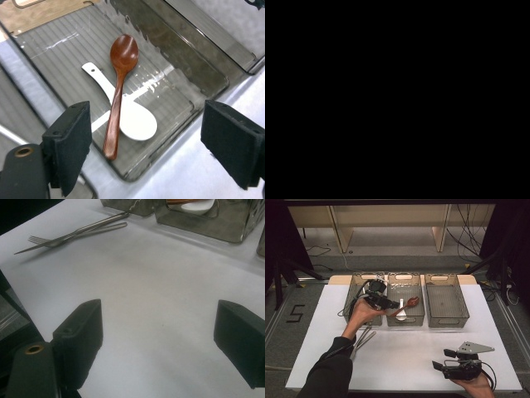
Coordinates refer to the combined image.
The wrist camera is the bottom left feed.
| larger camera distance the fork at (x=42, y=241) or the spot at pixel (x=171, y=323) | the fork at (x=42, y=241) |
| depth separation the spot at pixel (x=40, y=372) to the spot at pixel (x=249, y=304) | 12.4 centimetres |
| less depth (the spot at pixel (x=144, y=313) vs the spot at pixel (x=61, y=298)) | the spot at pixel (x=144, y=313) |
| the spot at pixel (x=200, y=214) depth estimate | 23.8 centimetres |
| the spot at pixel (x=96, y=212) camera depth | 40.7 centimetres |
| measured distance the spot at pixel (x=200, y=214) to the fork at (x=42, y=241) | 30.9 centimetres |
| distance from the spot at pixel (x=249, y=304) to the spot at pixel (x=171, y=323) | 8.3 centimetres |
